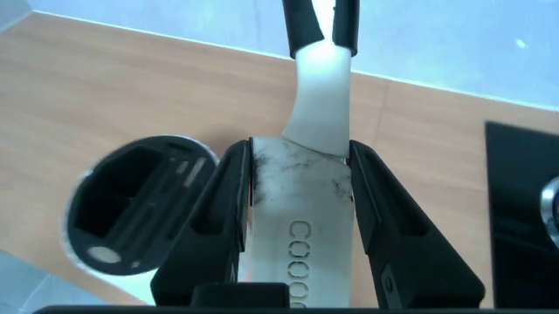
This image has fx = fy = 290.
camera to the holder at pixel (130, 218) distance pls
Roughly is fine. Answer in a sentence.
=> Its depth is about 29 cm.
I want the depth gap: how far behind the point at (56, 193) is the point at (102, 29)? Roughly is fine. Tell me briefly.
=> By about 29 cm.
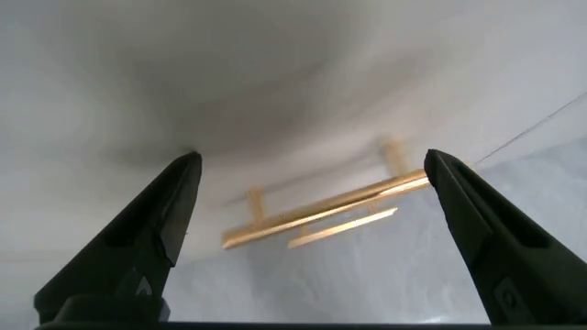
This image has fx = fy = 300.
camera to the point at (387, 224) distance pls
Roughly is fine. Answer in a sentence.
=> Its depth is about 63 cm.
